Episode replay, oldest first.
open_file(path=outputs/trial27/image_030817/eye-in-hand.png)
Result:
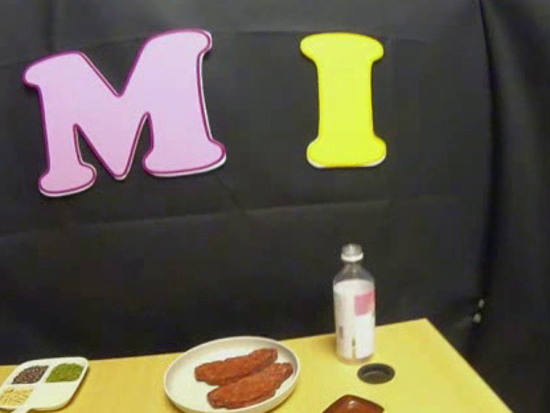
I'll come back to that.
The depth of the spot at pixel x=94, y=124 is 0.723 metres.
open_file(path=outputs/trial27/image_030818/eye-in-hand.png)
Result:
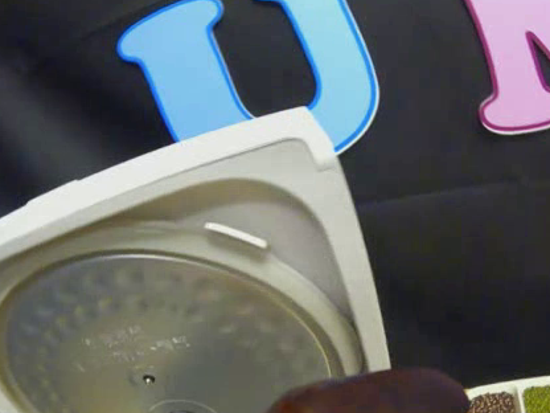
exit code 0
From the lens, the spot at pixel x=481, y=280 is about 0.506 metres away.
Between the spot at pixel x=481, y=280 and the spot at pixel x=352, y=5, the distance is 0.426 metres.
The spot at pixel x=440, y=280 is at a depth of 0.522 metres.
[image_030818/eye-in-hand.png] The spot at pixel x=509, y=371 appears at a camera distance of 0.525 metres.
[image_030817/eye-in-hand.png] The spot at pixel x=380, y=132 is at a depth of 0.827 metres.
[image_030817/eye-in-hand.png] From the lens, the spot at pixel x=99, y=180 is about 0.738 metres away.
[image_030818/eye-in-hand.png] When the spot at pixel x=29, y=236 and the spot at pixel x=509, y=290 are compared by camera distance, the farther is the spot at pixel x=509, y=290.
